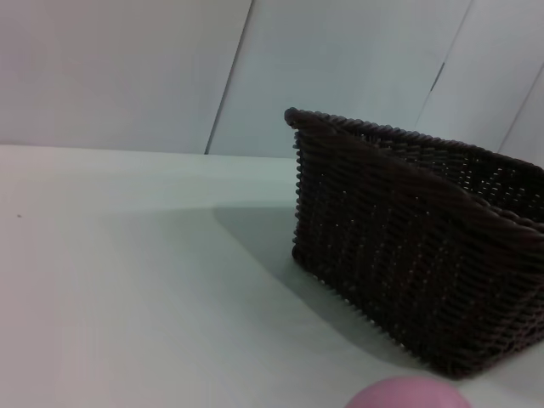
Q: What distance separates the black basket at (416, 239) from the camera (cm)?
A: 34.9 centimeters.
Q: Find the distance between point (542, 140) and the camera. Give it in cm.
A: 104.3 centimeters.
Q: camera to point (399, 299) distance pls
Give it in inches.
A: 14.8 inches.
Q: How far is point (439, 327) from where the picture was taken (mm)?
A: 357 millimeters.
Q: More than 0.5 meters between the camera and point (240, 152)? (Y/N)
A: Y.
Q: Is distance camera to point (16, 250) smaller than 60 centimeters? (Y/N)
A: Y.
